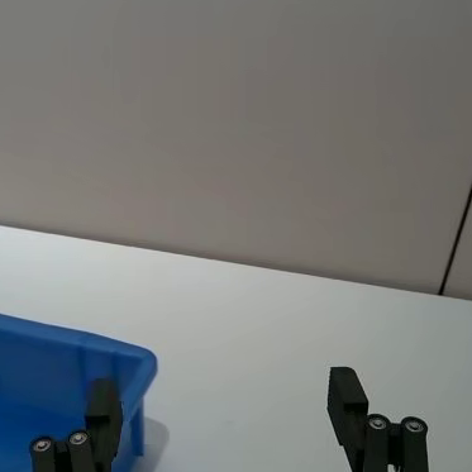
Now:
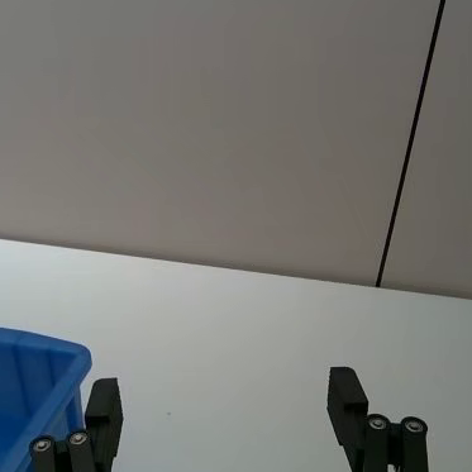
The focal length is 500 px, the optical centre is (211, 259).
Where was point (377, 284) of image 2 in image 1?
[441, 291]
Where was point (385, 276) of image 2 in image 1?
[449, 284]
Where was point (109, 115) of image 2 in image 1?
[169, 112]
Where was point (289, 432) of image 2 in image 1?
hidden
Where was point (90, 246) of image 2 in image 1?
[143, 243]
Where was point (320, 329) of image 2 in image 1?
[384, 338]
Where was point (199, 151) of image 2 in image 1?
[260, 149]
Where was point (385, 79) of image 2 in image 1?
[464, 76]
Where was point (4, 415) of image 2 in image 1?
[64, 416]
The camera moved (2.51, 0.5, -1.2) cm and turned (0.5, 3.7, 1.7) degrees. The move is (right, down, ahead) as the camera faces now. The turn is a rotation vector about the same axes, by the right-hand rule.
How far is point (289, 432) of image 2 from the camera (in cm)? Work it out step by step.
Match in image 1: hidden, so can't triangulate
Estimated depth ≈ 35.9 cm
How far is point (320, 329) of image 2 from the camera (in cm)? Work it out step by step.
Match in image 1: (384, 338)
Lens distortion: small
With the camera's turn undone = (384, 338) rotated by (-0.5, -3.7, -1.7) degrees = (351, 336)
Shift in x = 351 − 320 = 31 px
Pixels from centre = 351 − 211 = 140 px
Depth = (focal length × move right − pixels from centre × move ahead) ÷ shift = (500 × 2.51 − 140 × (-1.2)) ÷ 31 = (1255 − (-168)) ÷ 31 = 1423 ÷ 31 = 45.9 cm
